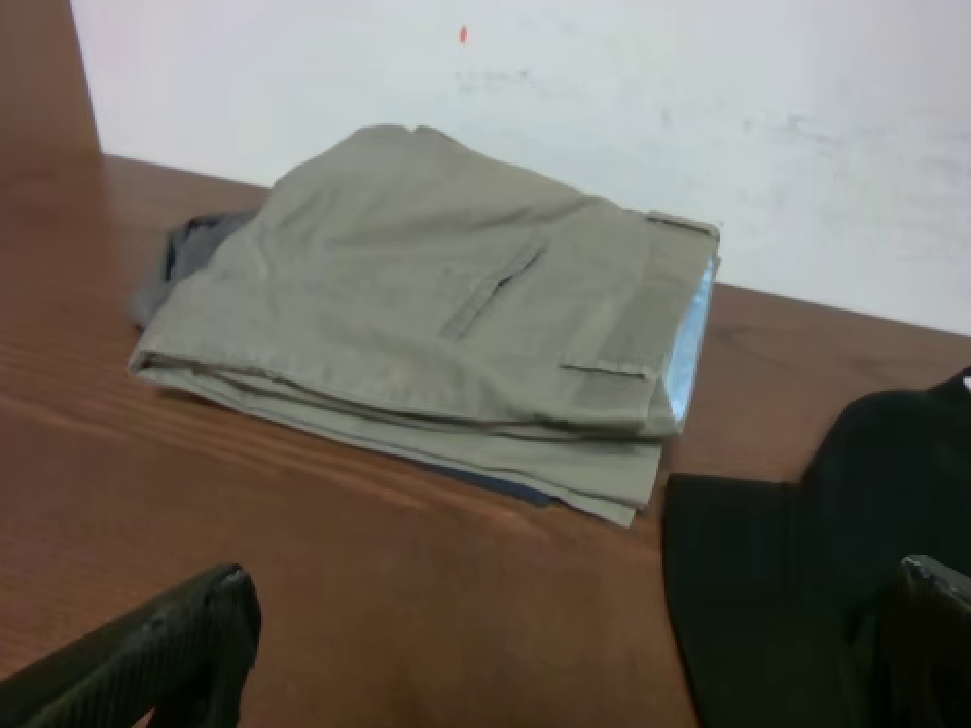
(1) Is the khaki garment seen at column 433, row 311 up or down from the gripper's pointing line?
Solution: down
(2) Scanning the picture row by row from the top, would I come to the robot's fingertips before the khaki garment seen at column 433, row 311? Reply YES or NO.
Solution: NO
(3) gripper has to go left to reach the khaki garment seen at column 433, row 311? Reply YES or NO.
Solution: YES
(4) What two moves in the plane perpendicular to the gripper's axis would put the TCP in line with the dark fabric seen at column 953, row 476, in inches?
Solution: right by 9.0 inches, down by 6.4 inches
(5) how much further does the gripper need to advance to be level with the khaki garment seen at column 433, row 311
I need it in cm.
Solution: approximately 27.3 centimetres
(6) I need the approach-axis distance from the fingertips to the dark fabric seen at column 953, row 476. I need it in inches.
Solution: approximately 10.1 inches
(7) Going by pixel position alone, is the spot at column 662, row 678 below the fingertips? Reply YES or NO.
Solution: YES
